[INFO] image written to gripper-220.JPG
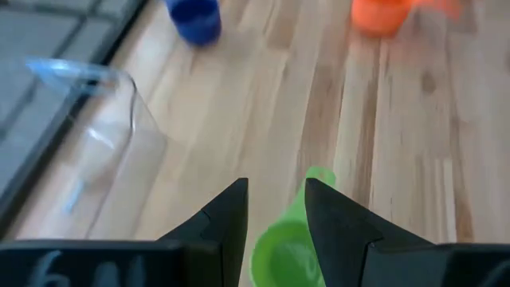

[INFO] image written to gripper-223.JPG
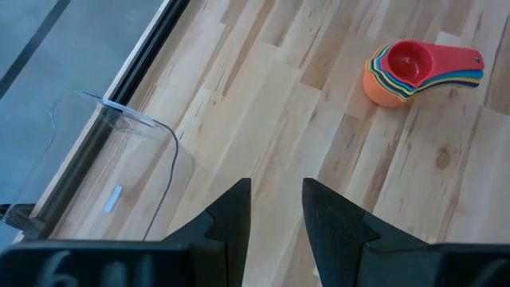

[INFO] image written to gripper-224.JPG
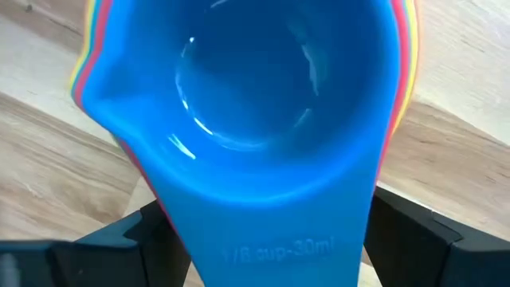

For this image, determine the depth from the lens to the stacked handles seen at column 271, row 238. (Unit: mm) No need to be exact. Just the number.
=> 62
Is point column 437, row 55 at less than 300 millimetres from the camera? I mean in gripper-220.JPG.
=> no
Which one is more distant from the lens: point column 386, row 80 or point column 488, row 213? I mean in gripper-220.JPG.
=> point column 386, row 80
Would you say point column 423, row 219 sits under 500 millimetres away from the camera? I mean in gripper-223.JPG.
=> yes
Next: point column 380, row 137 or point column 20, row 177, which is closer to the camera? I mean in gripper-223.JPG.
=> point column 380, row 137
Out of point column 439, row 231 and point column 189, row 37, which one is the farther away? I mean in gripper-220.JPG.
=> point column 189, row 37
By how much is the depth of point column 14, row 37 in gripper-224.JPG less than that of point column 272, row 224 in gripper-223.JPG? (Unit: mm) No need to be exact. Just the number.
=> 246
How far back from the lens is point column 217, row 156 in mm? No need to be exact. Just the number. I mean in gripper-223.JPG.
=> 387
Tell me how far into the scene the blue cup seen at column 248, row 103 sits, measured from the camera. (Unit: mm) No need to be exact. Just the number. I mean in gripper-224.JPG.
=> 109
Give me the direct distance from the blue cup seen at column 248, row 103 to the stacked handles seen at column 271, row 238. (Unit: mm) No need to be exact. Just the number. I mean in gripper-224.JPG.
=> 62
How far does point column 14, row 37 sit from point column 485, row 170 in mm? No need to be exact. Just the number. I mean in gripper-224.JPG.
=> 231
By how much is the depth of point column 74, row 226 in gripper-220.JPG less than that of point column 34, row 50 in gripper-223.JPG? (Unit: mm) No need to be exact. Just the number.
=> 1194
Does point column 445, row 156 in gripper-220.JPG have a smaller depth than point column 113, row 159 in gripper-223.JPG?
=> yes
